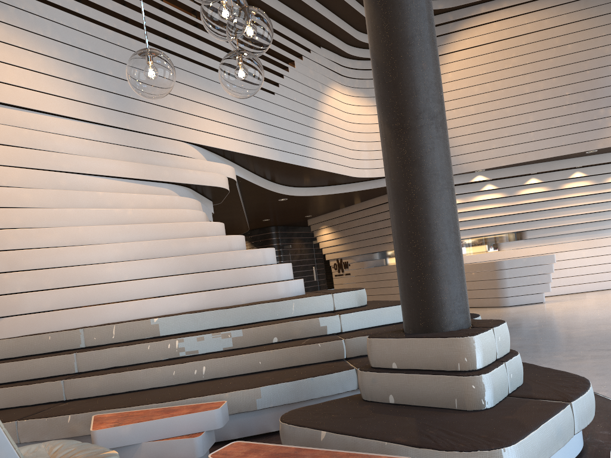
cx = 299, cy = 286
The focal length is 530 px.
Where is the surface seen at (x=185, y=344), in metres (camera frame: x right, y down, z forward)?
(-0.94, 0.49, 4.35)

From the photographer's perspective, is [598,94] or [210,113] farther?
[598,94]

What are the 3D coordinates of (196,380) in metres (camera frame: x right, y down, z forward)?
(-0.81, 0.75, 4.14)

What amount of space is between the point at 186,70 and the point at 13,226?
3154 mm

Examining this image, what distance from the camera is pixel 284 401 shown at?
12.3ft

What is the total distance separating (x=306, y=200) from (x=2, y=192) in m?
7.61

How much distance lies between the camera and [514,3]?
9727 mm

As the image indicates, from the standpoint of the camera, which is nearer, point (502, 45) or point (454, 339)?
point (454, 339)

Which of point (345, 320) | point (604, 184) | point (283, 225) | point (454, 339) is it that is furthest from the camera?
point (283, 225)

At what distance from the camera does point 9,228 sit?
437 centimetres

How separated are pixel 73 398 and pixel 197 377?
95 centimetres

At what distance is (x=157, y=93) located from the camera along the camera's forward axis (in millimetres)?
1827

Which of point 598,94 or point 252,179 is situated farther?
point 598,94

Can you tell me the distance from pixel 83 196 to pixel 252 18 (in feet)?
12.0

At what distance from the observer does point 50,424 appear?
142 inches

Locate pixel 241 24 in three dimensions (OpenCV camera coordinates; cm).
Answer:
(-19, -88, 178)

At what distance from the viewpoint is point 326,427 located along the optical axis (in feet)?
8.51

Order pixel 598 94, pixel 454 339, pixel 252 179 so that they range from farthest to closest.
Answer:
1. pixel 598 94
2. pixel 252 179
3. pixel 454 339

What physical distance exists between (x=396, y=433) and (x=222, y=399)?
163 cm

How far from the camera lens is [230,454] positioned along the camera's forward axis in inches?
91.8

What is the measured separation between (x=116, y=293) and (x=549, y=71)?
8978 mm

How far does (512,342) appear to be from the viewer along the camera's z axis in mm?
6242

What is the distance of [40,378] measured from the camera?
13.8 feet
